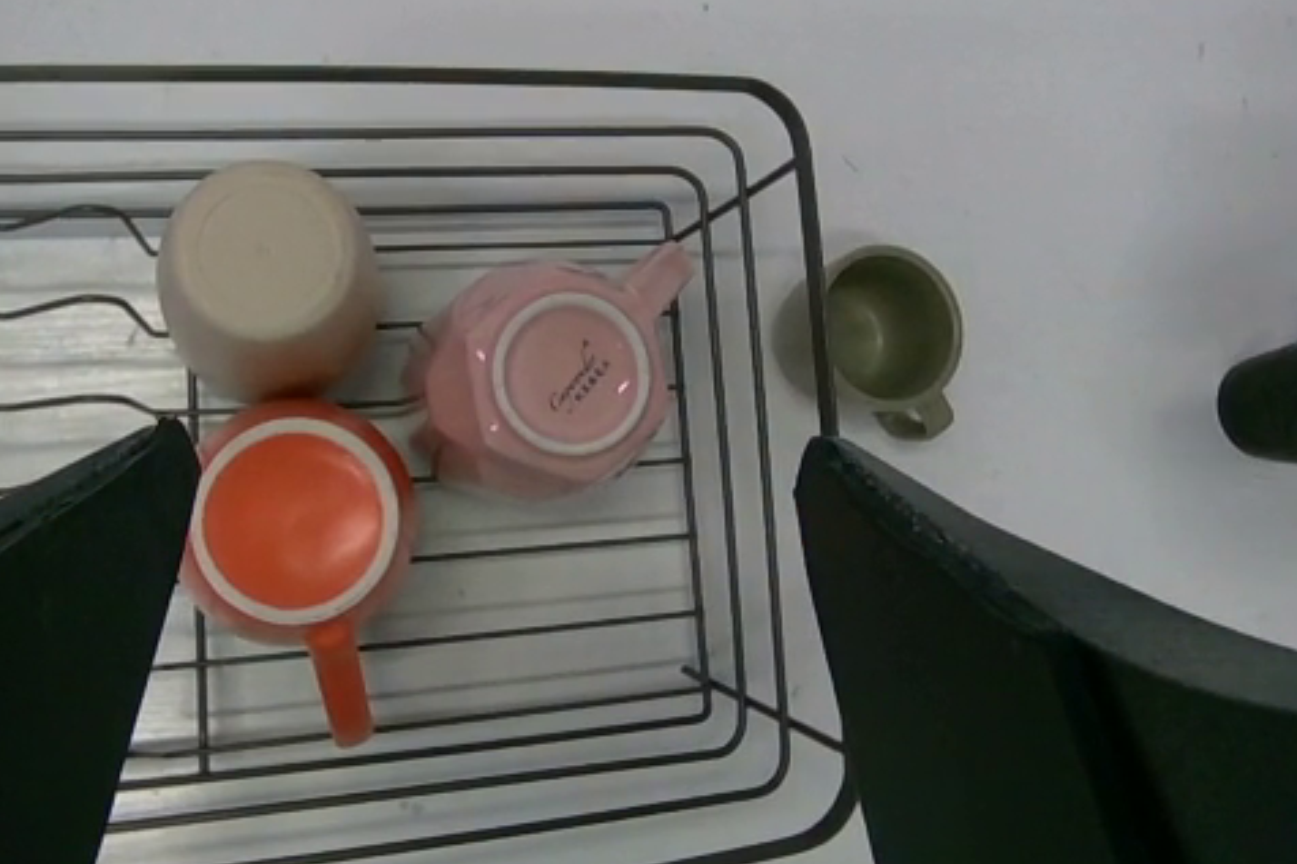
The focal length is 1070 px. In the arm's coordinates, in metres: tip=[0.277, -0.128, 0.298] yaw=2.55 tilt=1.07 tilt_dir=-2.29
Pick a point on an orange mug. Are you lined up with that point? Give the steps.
Orange mug: at (306, 505)
Spot straight below the gripper: (388, 486)
Error right in the image ≈ -0.023 m
Error up in the image ≈ -0.006 m
Image right, in the arm's axes = (cos(yaw), sin(yaw)) = (cos(2.55), sin(2.55)) = (-0.830, 0.558)
Image up, in the arm's axes = (-sin(yaw), cos(yaw)) = (-0.558, -0.830)
Move = error right * image right + error up * image up = -0.023 * (-0.830, 0.558) + (-0.006) * (-0.558, -0.830) = (0.022, -0.008) m
Target = tip + move = (0.277, -0.128) + (0.022, -0.008) = (0.299, -0.136) m
Length of the move = sqrt(0.022^2 + (-0.008)^2) = 0.023 m
Lined up (within 0.02 m)? 0.023 >= 0.02, so no
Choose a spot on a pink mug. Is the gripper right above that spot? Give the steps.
Pink mug: at (535, 374)
Spot straight below the gripper: (388, 486)
Error right in the image ≈ 0.040 m
Error up in the image ≈ 0.032 m
Image right, in the arm's axes = (cos(yaw), sin(yaw)) = (cos(2.55), sin(2.55)) = (-0.830, 0.558)
Image up, in the arm's axes = (-sin(yaw), cos(yaw)) = (-0.558, -0.830)
Move = error right * image right + error up * image up = 0.040 * (-0.830, 0.558) + 0.032 * (-0.558, -0.830) = (-0.051, -0.004) m
Target = tip + move = (0.277, -0.128) + (-0.051, -0.004) = (0.226, -0.132) m
Length of the move = sqrt((-0.051)^2 + (-0.004)^2) = 0.051 m
Lined up (within 0.02 m)? 0.051 >= 0.02, so no
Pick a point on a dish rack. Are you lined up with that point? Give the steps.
Dish rack: at (589, 731)
Spot straight below the gripper: (388, 486)
Error right in the image ≈ 0.094 m
Error up in the image ≈ -0.093 m
Image right, in the arm's axes = (cos(yaw), sin(yaw)) = (cos(2.55), sin(2.55)) = (-0.830, 0.558)
Image up, in the arm's axes = (-sin(yaw), cos(yaw)) = (-0.558, -0.830)
Move = error right * image right + error up * image up = 0.094 * (-0.830, 0.558) + (-0.093) * (-0.558, -0.830) = (-0.026, 0.130) m
Target = tip + move = (0.277, -0.128) + (-0.026, 0.130) = (0.251, 0.002) m
Length of the move = sqrt((-0.026)^2 + 0.130^2) = 0.133 m
Lined up (within 0.02 m)? 0.133 >= 0.02, so no
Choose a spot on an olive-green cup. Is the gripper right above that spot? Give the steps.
Olive-green cup: at (895, 320)
Spot straight below the gripper: (388, 486)
Error right in the image ≈ 0.225 m
Error up in the image ≈ 0.078 m
Image right, in the arm's axes = (cos(yaw), sin(yaw)) = (cos(2.55), sin(2.55)) = (-0.830, 0.558)
Image up, in the arm's axes = (-sin(yaw), cos(yaw)) = (-0.558, -0.830)
Move = error right * image right + error up * image up = 0.225 * (-0.830, 0.558) + 0.078 * (-0.558, -0.830) = (-0.230, 0.061) m
Target = tip + move = (0.277, -0.128) + (-0.230, 0.061) = (0.047, -0.067) m
Length of the move = sqrt((-0.230)^2 + 0.061^2) = 0.238 m
Lined up (within 0.02 m)? 0.238 >= 0.02, so no
